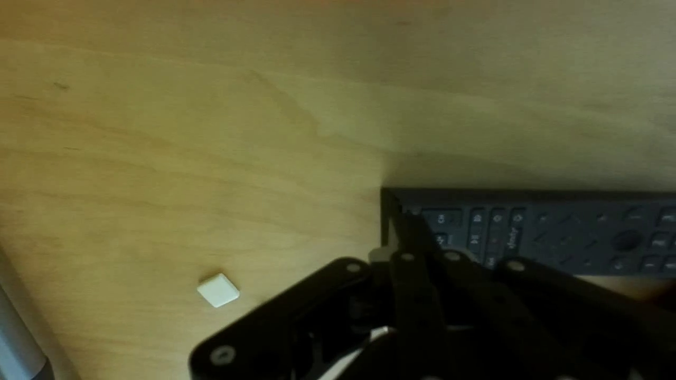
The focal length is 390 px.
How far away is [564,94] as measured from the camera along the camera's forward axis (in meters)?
0.175

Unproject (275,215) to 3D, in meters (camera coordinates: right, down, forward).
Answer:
(-0.035, 0.013, 0.212)

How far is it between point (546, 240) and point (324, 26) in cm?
14.2

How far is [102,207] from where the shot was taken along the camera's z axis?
214 mm

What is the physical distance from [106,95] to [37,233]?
0.103 m

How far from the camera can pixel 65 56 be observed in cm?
17.6

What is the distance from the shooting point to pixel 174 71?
6.96 inches

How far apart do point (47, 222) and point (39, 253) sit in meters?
0.025

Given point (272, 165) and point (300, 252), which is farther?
point (300, 252)

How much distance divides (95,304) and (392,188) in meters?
0.205

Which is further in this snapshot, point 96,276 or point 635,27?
point 96,276

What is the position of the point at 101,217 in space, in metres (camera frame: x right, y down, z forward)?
(-0.133, 0.014, 0.217)

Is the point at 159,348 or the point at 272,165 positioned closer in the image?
the point at 272,165

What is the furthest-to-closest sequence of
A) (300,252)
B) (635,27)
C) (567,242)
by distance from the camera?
1. (300,252)
2. (567,242)
3. (635,27)

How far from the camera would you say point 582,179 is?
19.5cm

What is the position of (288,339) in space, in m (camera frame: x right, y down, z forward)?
(-0.012, 0.035, 0.092)

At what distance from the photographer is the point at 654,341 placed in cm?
9.0

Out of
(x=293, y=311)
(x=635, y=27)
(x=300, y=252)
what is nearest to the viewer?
(x=293, y=311)

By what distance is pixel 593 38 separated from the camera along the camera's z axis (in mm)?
163

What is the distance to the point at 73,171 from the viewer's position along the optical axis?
8.01 inches

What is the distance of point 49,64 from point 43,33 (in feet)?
0.043

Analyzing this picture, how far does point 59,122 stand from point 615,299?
23.7cm

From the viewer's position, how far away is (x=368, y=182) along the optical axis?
201 millimetres
